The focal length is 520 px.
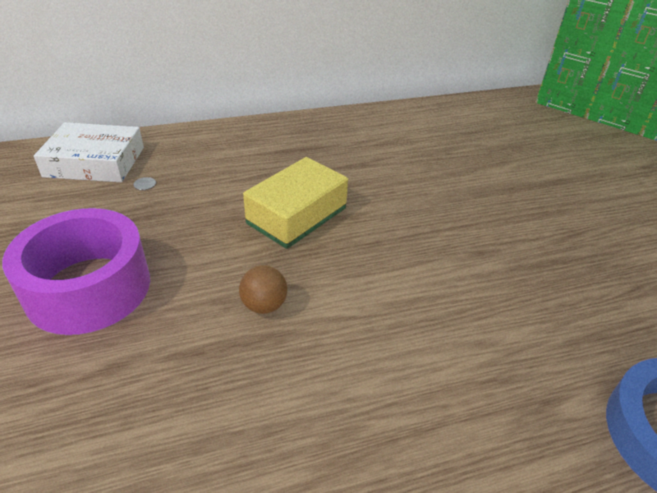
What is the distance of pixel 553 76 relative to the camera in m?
0.72

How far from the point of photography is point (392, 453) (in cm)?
34.8

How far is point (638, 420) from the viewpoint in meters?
0.35

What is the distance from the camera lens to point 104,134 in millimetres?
590

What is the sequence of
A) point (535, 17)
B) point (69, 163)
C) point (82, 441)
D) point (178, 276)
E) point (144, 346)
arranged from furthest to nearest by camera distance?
point (535, 17), point (69, 163), point (178, 276), point (144, 346), point (82, 441)

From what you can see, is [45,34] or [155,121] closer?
[45,34]

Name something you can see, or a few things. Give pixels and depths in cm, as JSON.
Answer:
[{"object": "box", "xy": [89, 152], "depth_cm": 56.0}, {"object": "coin", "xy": [144, 183], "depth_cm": 56.6}, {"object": "sponge", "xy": [296, 201], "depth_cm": 48.9}, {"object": "ball", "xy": [263, 289], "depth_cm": 40.9}]

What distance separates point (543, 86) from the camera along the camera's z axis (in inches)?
28.98

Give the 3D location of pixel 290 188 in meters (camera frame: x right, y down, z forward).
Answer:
(-0.037, -0.056, 0.505)

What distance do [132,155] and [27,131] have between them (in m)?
0.22

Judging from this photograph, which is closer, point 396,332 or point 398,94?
point 396,332

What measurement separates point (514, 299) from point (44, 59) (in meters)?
0.62

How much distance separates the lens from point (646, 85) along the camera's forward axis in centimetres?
65.7

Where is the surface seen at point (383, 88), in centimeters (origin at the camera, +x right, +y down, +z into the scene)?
(8.7, -24.9, 81.7)

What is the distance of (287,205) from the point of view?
0.48 metres

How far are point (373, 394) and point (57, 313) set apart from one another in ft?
0.81

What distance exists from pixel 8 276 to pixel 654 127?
745 mm

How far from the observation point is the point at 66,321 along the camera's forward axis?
0.40 metres
